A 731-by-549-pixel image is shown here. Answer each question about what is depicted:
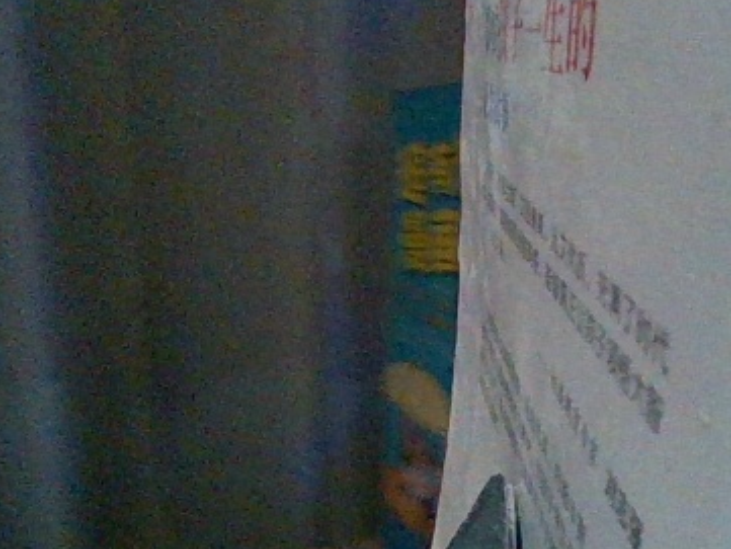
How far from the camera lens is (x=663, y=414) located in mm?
59

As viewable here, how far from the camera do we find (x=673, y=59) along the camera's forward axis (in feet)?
0.198

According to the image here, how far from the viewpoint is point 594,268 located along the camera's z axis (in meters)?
0.073

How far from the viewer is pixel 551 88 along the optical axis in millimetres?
86

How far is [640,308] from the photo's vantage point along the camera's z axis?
0.063 m

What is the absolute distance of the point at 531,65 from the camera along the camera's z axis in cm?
9.3

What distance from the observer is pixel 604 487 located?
0.221ft

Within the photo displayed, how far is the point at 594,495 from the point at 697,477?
0.017m

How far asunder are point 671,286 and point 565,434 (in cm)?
2.4

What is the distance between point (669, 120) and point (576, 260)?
20 mm

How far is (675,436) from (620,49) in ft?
0.110

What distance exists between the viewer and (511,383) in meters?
0.098

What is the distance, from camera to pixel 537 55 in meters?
0.092

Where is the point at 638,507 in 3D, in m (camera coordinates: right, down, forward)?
(0.022, 0.019, 0.061)

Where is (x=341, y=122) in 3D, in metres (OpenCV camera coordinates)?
(-0.013, -0.089, 0.491)

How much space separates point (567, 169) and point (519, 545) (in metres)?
0.043

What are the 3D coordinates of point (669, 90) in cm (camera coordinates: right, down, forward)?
(2.3, -1.4, 6.0)
